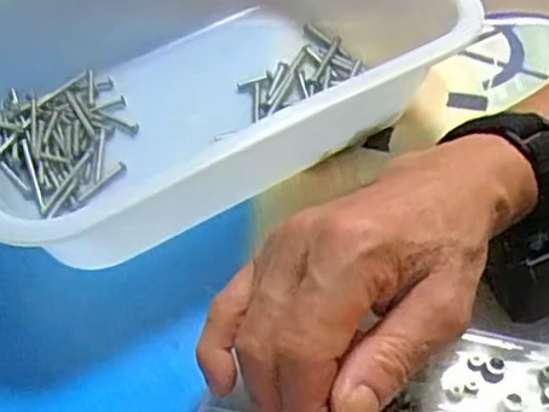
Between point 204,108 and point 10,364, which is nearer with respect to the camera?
point 10,364

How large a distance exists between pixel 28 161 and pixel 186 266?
0.126 meters

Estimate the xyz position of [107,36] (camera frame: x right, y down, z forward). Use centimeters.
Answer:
(-11.6, -11.6, 49.7)

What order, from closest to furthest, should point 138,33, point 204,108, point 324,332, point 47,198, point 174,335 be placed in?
point 324,332, point 174,335, point 47,198, point 204,108, point 138,33

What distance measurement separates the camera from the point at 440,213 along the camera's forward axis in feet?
0.905

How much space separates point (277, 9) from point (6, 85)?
0.622ft

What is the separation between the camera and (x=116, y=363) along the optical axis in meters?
0.338

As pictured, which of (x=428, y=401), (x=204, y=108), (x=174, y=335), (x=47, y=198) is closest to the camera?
(x=428, y=401)

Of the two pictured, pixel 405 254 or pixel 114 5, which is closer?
pixel 405 254

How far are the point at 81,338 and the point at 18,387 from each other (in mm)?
38

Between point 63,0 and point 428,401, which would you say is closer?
point 428,401

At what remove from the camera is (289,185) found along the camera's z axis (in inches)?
15.90

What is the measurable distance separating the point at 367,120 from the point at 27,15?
0.757ft

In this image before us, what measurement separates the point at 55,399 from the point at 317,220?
163mm

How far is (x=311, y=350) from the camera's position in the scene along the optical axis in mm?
239

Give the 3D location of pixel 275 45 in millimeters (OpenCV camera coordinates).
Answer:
(0, -108, 493)

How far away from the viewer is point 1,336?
34.8 centimetres

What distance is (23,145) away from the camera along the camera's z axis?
16.74 inches

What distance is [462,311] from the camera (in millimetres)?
258

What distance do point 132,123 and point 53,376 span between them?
0.171m

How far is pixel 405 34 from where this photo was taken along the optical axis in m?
0.487

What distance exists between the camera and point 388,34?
49.1 cm

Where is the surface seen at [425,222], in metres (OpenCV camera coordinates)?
(0.056, 0.007, 0.270)
